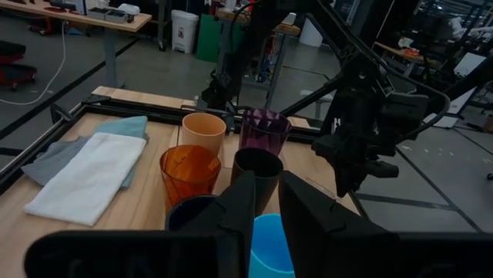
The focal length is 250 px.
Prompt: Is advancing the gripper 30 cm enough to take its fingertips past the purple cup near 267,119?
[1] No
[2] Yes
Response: [1] No

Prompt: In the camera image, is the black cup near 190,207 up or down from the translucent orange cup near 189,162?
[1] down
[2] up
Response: [1] down

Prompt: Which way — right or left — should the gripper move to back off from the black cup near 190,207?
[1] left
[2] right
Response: [2] right

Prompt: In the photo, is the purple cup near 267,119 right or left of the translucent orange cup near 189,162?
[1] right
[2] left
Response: [1] right

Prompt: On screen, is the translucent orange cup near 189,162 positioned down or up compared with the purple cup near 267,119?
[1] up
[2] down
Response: [2] down

